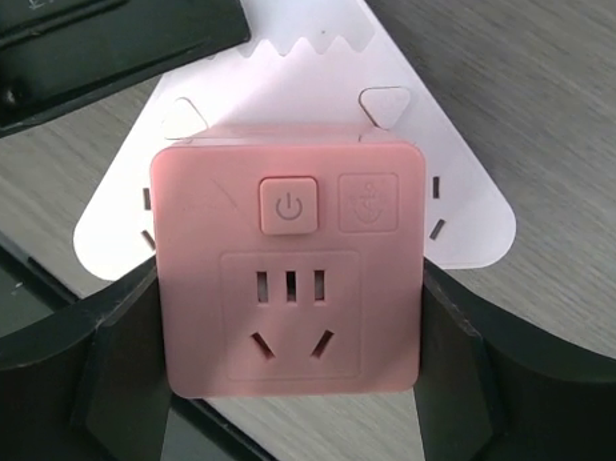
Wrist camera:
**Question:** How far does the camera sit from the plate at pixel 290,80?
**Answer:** 167 mm

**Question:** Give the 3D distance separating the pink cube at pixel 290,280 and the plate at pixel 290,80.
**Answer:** 79 mm

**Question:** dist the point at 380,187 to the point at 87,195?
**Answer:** 200 mm

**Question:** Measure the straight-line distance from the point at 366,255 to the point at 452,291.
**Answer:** 20 mm

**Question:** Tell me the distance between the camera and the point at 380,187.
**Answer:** 112 mm

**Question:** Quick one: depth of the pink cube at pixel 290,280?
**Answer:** 116 mm

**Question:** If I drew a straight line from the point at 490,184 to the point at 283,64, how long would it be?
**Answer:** 80 mm

